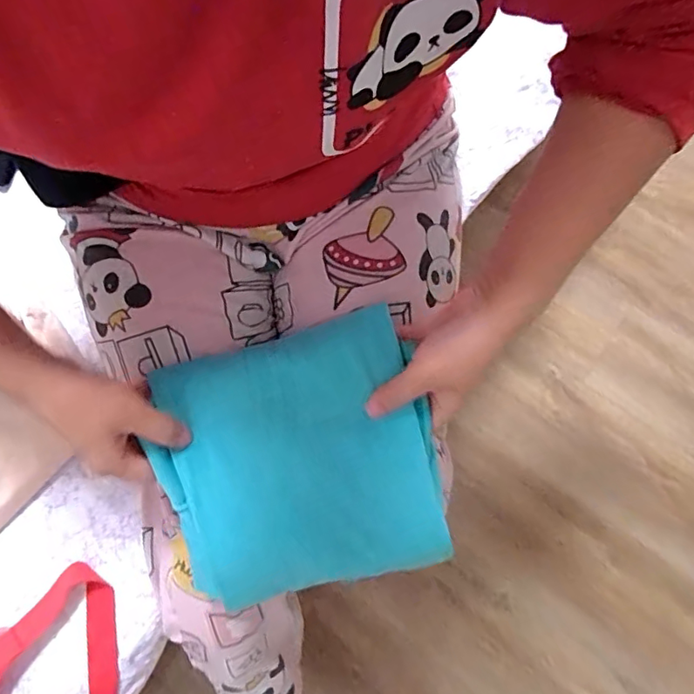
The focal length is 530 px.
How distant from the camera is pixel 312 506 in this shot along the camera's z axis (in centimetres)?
37.5

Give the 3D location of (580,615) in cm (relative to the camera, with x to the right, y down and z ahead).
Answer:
(36.5, 42.3, 88.9)

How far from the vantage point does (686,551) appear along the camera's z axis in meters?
0.919

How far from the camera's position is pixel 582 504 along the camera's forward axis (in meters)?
0.922

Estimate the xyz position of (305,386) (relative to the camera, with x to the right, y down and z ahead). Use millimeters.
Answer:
(-31, 28, 388)

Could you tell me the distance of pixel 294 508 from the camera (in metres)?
0.375

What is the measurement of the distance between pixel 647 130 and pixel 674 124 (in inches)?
0.50

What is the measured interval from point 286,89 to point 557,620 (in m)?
0.911

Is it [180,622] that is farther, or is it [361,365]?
[180,622]

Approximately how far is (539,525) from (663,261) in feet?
1.705

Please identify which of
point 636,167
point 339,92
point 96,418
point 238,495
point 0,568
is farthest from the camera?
point 0,568

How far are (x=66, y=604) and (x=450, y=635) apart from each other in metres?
0.613

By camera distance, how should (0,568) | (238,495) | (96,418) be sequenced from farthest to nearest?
1. (0,568)
2. (238,495)
3. (96,418)

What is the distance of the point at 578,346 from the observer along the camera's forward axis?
943mm

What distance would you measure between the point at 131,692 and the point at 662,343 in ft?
3.078

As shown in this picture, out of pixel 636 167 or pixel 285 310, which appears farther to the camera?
pixel 285 310

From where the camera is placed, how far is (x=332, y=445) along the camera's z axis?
38.3 cm

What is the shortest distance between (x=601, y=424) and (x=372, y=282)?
679mm

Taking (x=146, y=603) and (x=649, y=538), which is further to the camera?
(x=649, y=538)

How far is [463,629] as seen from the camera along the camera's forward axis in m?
0.872

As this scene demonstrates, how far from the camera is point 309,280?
17.25 inches

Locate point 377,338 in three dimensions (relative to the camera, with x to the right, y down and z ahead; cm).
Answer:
(2.2, -0.7, 39.2)

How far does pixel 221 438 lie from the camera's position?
38.5cm
